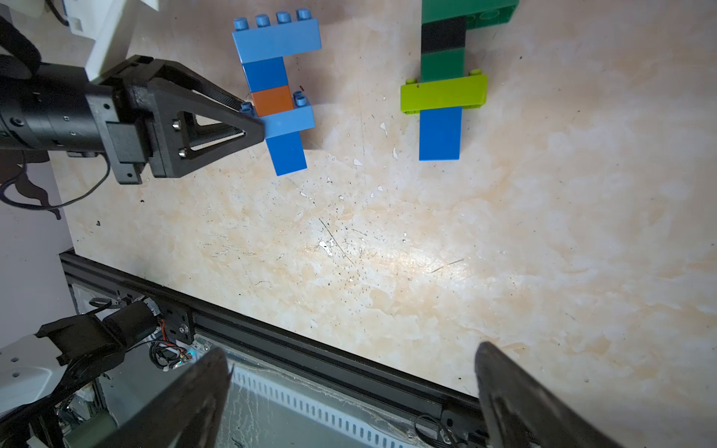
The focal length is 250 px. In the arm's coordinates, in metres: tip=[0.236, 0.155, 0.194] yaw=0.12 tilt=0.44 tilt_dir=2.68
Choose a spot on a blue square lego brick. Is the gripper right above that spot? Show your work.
Blue square lego brick: pixel (439, 142)
Spot straight below the gripper: (416, 228)
Gap right in the picture ≈ 0.019 m
Gap up in the picture ≈ 0.079 m
Picture right, in the arm's axes = (cos(yaw), sin(yaw)) = (cos(0.12), sin(0.12)) = (0.993, 0.120)
Picture up, in the arm's axes = (-sin(yaw), cos(yaw)) = (-0.120, 0.993)
Move = gap right * picture right + gap up * picture up = 0.019 * (0.993, 0.120) + 0.079 * (-0.120, 0.993) = (0.009, 0.081) m
New position = tip + move = (0.236, 0.155) + (0.009, 0.081) = (0.245, 0.236) m
Distance to move = sqrt(0.009^2 + 0.081^2) = 0.081 m
Lined up (within 0.02 m)? 0.081 >= 0.02, so no
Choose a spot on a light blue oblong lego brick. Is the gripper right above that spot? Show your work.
Light blue oblong lego brick: pixel (277, 41)
Spot straight below the gripper: (416, 228)
Gap right in the picture ≈ -0.104 m
Gap up in the picture ≈ 0.150 m
Picture right, in the arm's axes = (cos(yaw), sin(yaw)) = (cos(0.12), sin(0.12)) = (0.993, 0.120)
Picture up, in the arm's axes = (-sin(yaw), cos(yaw)) = (-0.120, 0.993)
Move = gap right * picture right + gap up * picture up = -0.104 * (0.993, 0.120) + 0.150 * (-0.120, 0.993) = (-0.121, 0.136) m
New position = tip + move = (0.236, 0.155) + (-0.121, 0.136) = (0.115, 0.291) m
Distance to move = sqrt((-0.121)^2 + 0.136^2) = 0.182 m
Lined up (within 0.02 m)? 0.182 >= 0.02, so no
